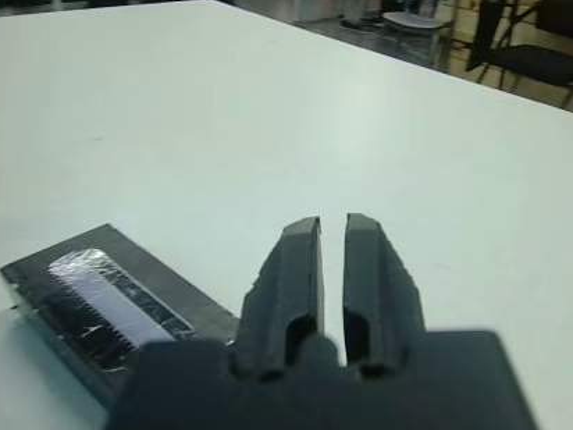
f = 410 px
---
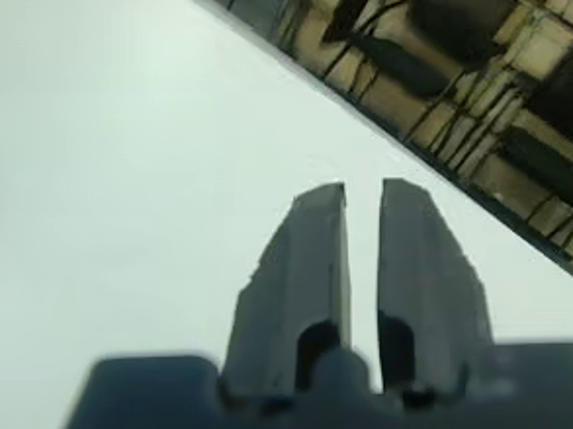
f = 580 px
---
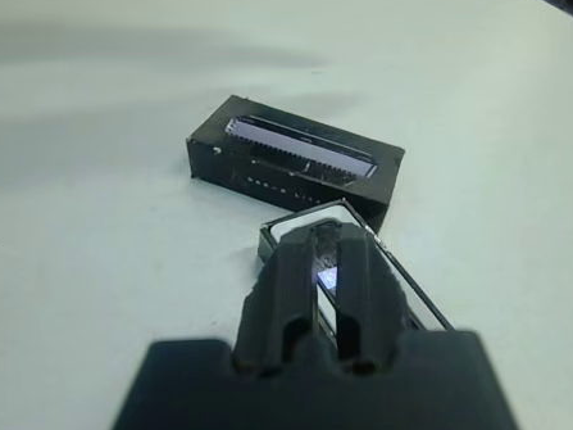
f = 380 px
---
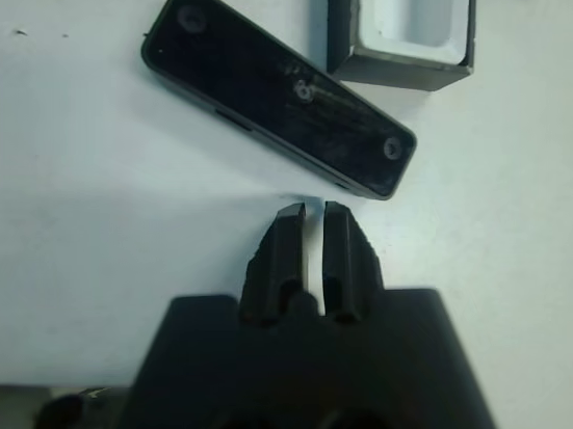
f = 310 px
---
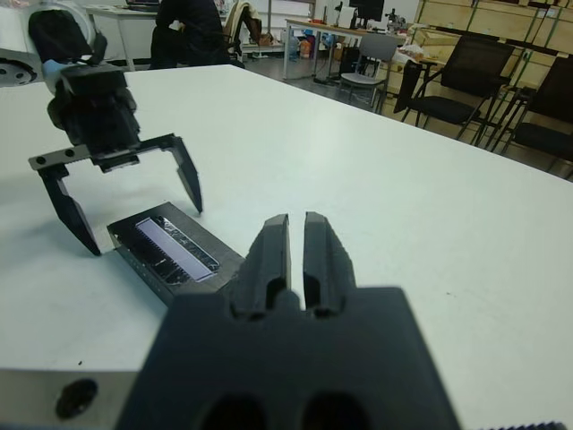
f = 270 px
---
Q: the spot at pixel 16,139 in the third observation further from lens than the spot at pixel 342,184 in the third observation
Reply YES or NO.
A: YES
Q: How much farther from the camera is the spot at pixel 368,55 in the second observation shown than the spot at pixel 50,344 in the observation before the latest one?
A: 220.5 centimeters
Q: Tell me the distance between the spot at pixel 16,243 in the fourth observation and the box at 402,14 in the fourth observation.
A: 15.9 centimeters
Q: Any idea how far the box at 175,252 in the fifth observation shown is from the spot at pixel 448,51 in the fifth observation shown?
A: 283.2 centimeters
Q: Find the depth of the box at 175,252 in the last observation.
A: 20.4 centimeters
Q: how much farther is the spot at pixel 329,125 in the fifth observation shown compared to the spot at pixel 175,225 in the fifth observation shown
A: 29.3 centimeters
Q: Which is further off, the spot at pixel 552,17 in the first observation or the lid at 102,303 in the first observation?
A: The spot at pixel 552,17 in the first observation
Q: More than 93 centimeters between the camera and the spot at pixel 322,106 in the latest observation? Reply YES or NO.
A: NO
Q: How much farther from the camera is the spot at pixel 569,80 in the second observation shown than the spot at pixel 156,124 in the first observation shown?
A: 174.7 centimeters
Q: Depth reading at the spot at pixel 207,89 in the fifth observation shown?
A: 62.1 centimeters
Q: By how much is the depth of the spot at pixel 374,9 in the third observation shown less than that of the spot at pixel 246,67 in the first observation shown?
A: 11.5 centimeters
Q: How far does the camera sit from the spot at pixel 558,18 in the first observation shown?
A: 199.7 centimeters
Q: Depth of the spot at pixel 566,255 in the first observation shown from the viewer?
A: 27.3 centimeters
